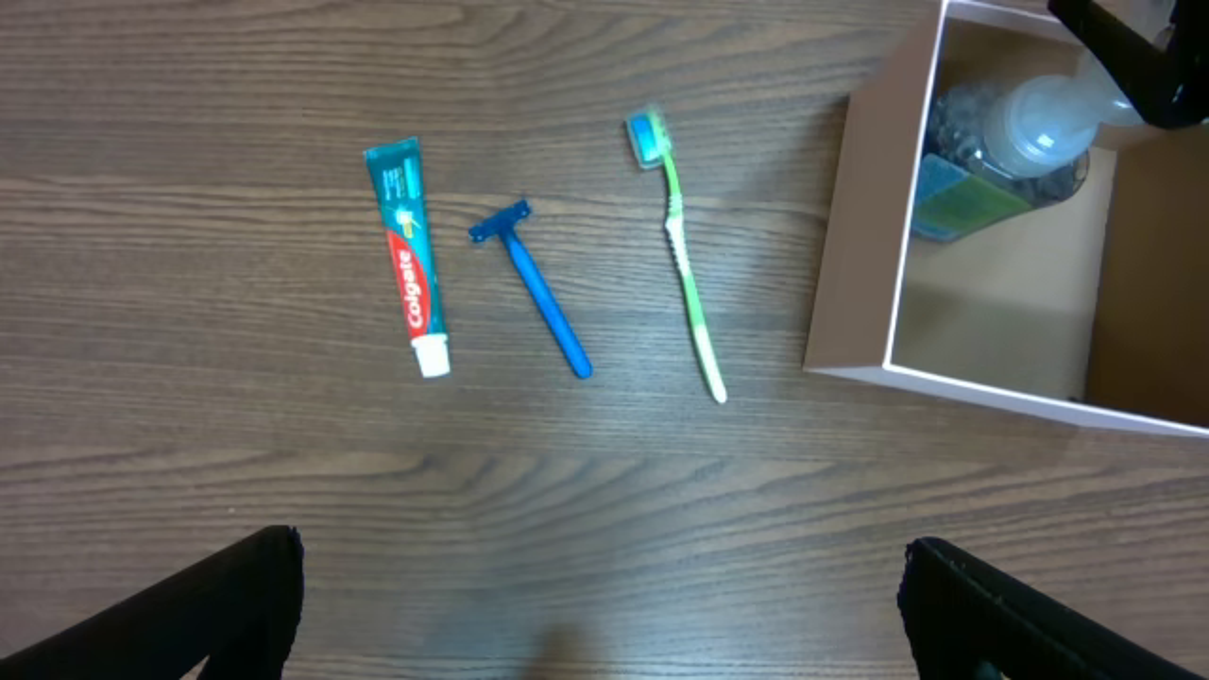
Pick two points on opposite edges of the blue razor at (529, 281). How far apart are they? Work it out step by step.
Real size ≈ 10.9 cm
Edge pixels: (496, 214), (577, 376)
Apparent size = √((577 - 496)² + (376 - 214)²) = 181 px
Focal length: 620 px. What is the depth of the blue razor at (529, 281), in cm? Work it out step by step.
Distance from the camera = focal length · real size / apparent size = 620 · 10.9 / 181 = 37.3 cm
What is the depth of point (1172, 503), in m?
0.389
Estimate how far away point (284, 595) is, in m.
0.090
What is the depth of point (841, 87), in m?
0.398
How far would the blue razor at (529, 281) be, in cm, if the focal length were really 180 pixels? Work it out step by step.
Distance from the camera = focal length · real size / apparent size = 180 · 10.9 / 181 = 10.8 cm
